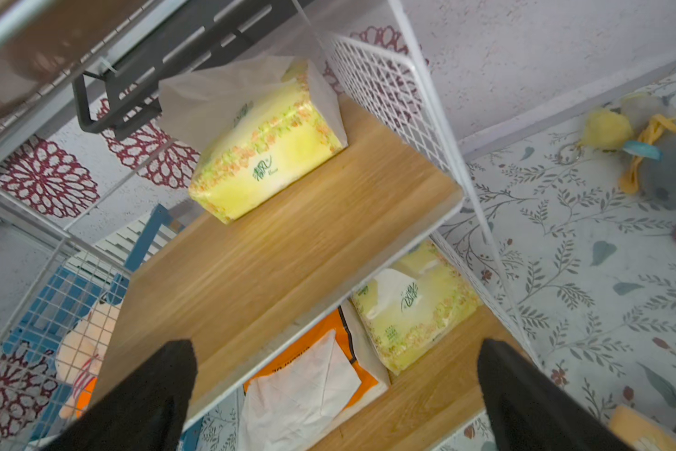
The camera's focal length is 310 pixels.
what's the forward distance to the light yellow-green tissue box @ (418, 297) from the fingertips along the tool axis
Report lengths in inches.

About 7.5 in

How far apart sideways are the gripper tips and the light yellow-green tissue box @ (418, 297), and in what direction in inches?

3.5 in to the right

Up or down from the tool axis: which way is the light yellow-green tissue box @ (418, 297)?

Down

